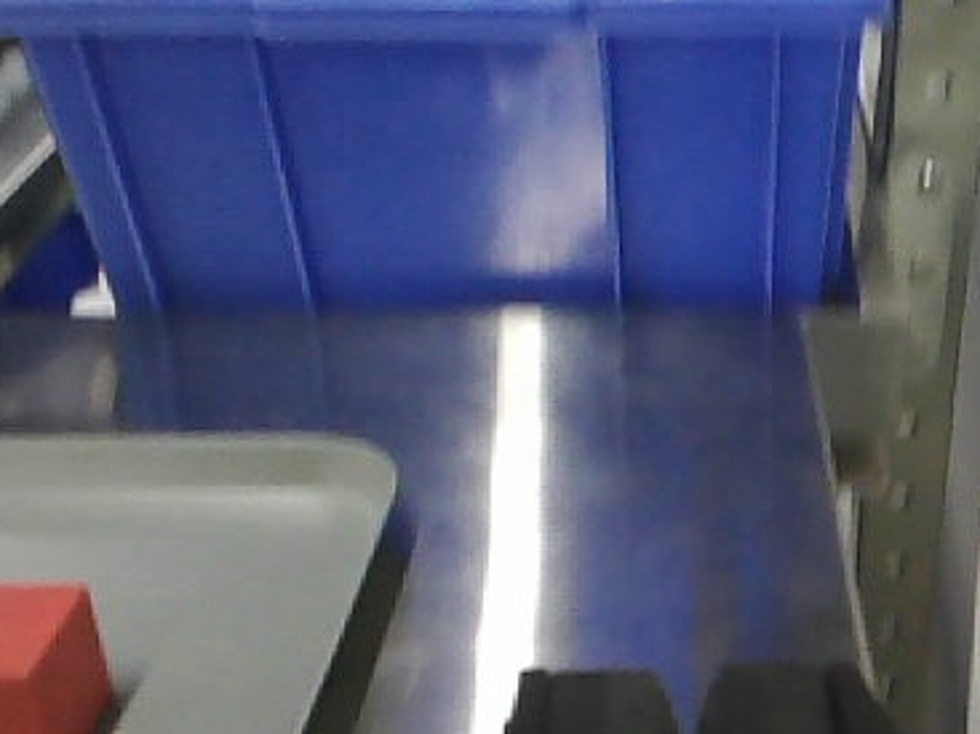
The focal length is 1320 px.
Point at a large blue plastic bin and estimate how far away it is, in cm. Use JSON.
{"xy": [369, 54], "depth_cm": 51.0}
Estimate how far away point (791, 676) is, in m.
0.110
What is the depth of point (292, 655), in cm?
35.9
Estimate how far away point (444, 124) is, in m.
0.529
